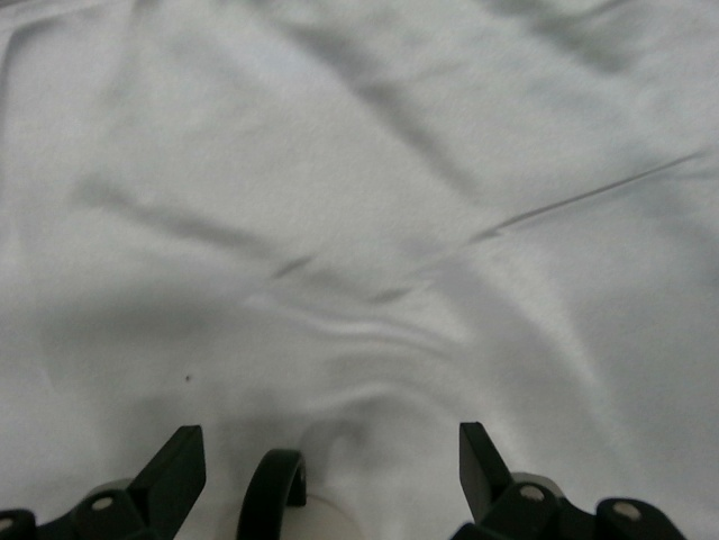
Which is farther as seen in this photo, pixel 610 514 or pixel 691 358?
pixel 691 358

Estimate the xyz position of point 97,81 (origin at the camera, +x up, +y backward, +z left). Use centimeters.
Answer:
(9.4, -21.2, 13.1)

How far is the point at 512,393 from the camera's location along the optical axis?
0.216 meters

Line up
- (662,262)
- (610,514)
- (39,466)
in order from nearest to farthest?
(610,514) < (662,262) < (39,466)

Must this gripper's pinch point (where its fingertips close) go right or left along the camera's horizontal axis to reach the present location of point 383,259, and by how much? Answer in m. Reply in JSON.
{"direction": "right", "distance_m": 0.021}

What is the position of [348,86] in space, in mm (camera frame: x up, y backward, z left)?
(89, -207, 6)

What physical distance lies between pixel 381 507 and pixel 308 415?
62 millimetres

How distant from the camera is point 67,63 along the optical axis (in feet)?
0.696

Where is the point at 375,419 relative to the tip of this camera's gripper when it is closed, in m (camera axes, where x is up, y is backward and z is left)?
(-0.015, -0.057, -0.018)

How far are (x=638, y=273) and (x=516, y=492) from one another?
150mm

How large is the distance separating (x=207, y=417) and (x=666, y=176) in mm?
256

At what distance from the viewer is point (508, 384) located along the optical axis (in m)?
0.216

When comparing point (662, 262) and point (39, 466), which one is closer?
point (662, 262)

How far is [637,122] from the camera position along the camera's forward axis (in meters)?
0.201

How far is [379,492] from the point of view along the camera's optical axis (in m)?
0.224

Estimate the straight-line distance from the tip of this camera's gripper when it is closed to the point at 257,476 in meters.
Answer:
0.060

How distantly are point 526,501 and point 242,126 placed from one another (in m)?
0.192

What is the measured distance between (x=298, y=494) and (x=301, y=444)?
0.081ft

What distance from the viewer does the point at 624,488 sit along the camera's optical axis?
21.7cm

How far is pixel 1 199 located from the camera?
22.0 centimetres

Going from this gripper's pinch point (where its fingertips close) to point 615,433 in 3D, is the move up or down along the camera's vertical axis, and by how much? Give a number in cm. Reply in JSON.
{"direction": "down", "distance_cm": 2.1}

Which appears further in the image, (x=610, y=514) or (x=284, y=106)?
(x=284, y=106)

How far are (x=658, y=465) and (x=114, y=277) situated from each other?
0.291 meters

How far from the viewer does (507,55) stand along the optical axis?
202 mm

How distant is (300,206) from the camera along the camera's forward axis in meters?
0.213

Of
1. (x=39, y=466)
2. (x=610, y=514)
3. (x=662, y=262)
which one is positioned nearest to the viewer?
(x=610, y=514)

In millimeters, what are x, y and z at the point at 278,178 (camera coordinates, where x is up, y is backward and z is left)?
(46, -212, 41)
